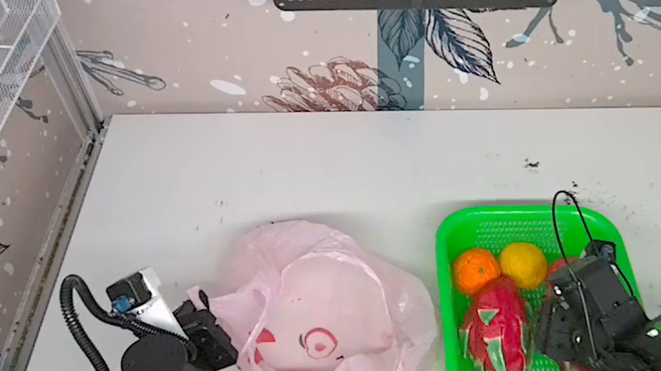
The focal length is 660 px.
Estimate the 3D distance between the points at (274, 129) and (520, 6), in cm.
50.6
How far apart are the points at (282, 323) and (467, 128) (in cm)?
51.3
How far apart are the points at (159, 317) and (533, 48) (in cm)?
81.0
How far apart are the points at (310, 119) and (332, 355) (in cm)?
49.4
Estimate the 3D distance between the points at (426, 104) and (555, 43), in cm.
26.3
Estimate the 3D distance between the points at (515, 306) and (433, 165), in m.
0.35
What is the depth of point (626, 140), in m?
1.23
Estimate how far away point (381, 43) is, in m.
1.18
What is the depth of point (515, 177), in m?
1.16
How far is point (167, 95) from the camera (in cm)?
125.7
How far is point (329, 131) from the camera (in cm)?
127.4
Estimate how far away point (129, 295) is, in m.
0.67
